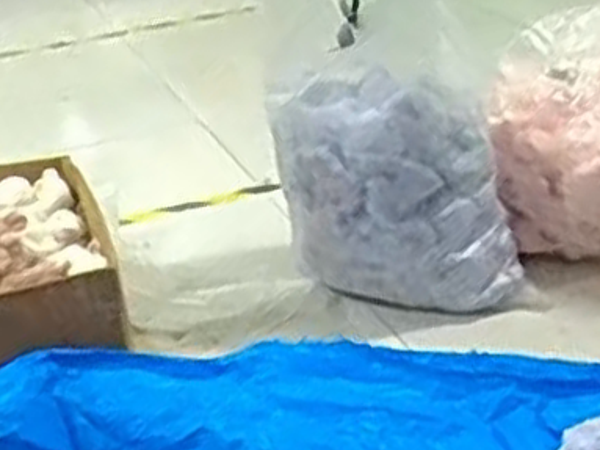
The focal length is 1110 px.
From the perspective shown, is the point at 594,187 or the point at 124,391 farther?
the point at 594,187

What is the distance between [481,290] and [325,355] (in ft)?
1.26

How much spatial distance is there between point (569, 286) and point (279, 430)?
0.76 meters

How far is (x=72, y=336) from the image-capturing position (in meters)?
1.60

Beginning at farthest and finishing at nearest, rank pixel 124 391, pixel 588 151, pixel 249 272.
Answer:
pixel 249 272 → pixel 588 151 → pixel 124 391

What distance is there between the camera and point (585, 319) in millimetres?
1967

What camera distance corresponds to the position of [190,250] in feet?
7.40

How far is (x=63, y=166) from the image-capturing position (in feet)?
6.53

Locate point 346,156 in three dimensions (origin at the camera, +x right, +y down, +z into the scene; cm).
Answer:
(7.7, -11.3, 182.3)

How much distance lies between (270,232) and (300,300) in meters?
0.35

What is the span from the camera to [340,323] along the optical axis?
77.32 inches

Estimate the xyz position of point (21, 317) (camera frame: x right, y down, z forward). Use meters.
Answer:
(-0.390, 0.129, 1.562)

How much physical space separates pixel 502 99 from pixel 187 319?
2.229 ft

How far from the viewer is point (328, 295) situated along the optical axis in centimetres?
196.5

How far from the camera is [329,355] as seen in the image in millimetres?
1683

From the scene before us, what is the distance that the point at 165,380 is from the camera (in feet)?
5.11

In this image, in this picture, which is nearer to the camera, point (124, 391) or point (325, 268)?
point (124, 391)

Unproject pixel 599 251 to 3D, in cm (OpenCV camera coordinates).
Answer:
(53.9, 4.8, 199.0)

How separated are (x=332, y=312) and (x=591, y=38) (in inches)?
27.04

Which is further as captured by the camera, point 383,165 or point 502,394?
point 383,165

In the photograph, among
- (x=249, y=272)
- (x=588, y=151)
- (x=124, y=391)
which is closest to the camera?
(x=124, y=391)

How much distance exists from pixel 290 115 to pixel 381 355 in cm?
44.2

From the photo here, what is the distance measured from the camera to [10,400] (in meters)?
1.47
